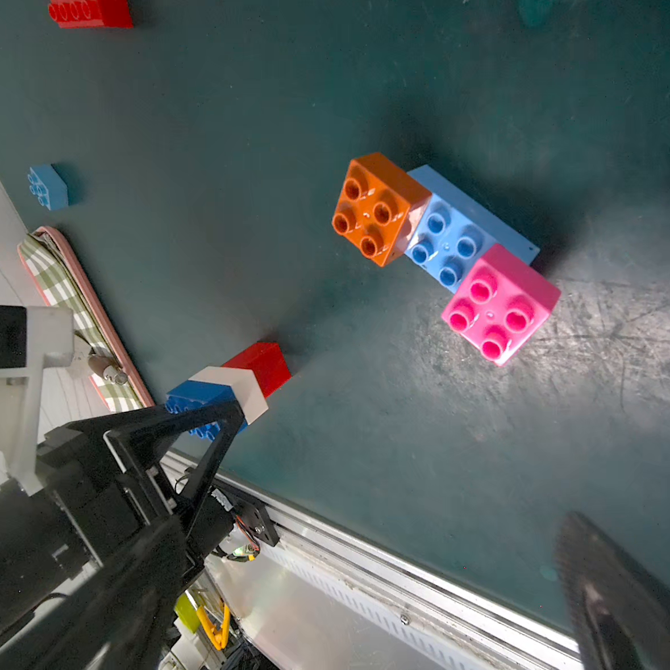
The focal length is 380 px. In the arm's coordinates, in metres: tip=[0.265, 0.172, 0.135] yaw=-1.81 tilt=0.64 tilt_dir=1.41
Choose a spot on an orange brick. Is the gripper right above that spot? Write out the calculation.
Orange brick: pixel (377, 209)
Going straight down, the gripper lands at: (486, 367)
Error right in the image ≈ -0.054 m
Error up in the image ≈ 0.053 m
Image right, in the arm's axes = (cos(yaw), sin(yaw)) = (cos(-1.81), sin(-1.81)) = (-0.237, -0.972)
Image up, in the arm's axes = (-sin(yaw), cos(yaw)) = (0.972, -0.237)
Move = error right × image right + error up × image up = -0.054 × (-0.237, -0.972) + 0.053 × (0.972, -0.237) = (0.064, 0.040) m
Target = tip + move = (0.265, 0.172) + (0.064, 0.040) = (0.329, 0.212) m
Distance to move = √(0.064² + 0.040²) = 0.075 m
Lined up (within 0.02 m)? 0.075 ≥ 0.02, so no
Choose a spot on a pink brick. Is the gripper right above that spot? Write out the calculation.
Pink brick: pixel (500, 303)
Going straight down, the gripper lands at: (486, 367)
Error right in the image ≈ 0.000 m
Error up in the image ≈ 0.026 m
Image right, in the arm's axes = (cos(yaw), sin(yaw)) = (cos(-1.81), sin(-1.81)) = (-0.237, -0.972)
Image up, in the arm's axes = (-sin(yaw), cos(yaw)) = (0.972, -0.237)
Move = error right × image right + error up × image up = 0.000 × (-0.237, -0.972) + 0.026 × (0.972, -0.237) = (0.025, -0.006) m
Target = tip + move = (0.265, 0.172) + (0.025, -0.006) = (0.290, 0.166) m
Distance to move = √(0.025² + (-0.006)²) = 0.026 m
Lined up (within 0.02 m)? 0.026 ≥ 0.02, so no
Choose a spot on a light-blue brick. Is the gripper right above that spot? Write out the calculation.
Light-blue brick: pixel (452, 236)
Going straight down, the gripper lands at: (486, 367)
Error right in the image ≈ -0.031 m
Error up in the image ≈ 0.041 m
Image right, in the arm's axes = (cos(yaw), sin(yaw)) = (cos(-1.81), sin(-1.81)) = (-0.237, -0.972)
Image up, in the arm's axes = (-sin(yaw), cos(yaw)) = (0.972, -0.237)
Move = error right × image right + error up × image up = -0.031 × (-0.237, -0.972) + 0.041 × (0.972, -0.237) = (0.047, 0.020) m
Target = tip + move = (0.265, 0.172) + (0.047, 0.020) = (0.312, 0.192) m
Distance to move = √(0.047² + 0.020²) = 0.051 m
Lined up (within 0.02 m)? 0.051 ≥ 0.02, so no
